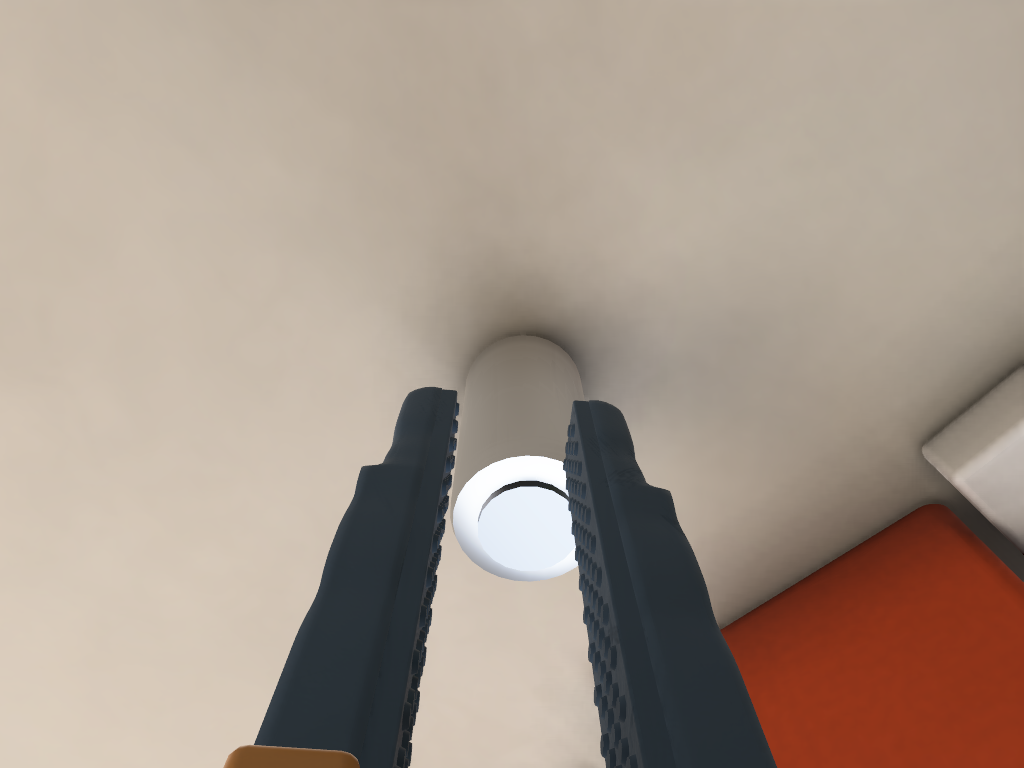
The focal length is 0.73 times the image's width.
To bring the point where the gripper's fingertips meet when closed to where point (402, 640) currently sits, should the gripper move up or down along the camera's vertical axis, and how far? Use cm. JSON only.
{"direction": "down", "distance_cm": 2.1}

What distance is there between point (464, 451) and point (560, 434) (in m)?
0.03

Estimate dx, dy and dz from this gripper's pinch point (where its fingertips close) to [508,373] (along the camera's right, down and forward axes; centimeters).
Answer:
(-0.1, -1.3, 7.9)

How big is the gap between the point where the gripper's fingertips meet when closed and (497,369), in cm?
8.7

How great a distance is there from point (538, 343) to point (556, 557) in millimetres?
89

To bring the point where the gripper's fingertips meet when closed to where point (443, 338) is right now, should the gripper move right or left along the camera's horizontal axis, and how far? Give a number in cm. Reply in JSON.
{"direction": "left", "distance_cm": 2.6}

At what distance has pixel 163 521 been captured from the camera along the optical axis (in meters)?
0.31

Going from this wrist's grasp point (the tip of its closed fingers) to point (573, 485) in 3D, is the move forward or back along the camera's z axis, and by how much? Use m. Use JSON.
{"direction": "back", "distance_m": 0.020}

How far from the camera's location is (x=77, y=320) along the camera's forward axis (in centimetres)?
27.8

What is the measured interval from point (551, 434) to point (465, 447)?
27 mm

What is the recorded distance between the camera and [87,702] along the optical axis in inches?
13.69

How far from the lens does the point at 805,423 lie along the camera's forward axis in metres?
0.29

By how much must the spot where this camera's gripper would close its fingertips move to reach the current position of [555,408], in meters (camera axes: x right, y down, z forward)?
(0.013, -0.003, 0.058)

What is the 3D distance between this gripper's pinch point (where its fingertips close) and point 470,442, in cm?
5.4

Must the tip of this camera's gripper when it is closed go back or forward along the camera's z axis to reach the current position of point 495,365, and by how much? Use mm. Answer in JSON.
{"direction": "forward", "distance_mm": 90}

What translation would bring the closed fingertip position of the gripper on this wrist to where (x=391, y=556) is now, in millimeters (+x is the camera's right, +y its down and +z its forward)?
(-17, 14, -64)

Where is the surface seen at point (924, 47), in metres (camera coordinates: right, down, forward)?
(0.133, -0.108, 0.242)

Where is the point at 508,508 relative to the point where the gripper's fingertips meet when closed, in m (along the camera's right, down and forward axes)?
(-0.001, 0.024, 0.034)

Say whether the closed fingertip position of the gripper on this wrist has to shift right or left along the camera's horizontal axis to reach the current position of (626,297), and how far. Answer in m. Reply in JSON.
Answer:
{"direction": "right", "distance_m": 0.042}

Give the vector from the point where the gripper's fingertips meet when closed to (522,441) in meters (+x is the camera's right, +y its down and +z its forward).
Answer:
(0.003, 0.006, 0.037)
